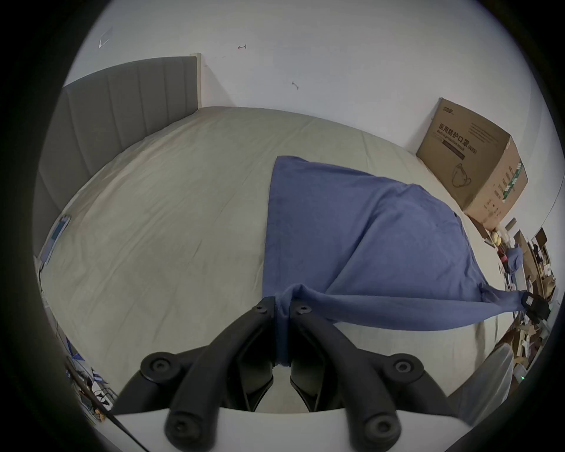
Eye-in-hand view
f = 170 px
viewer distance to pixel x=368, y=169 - 45.0 centimetres
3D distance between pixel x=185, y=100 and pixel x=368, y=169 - 95.0 centimetres
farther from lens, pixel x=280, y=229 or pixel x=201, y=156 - pixel x=201, y=156
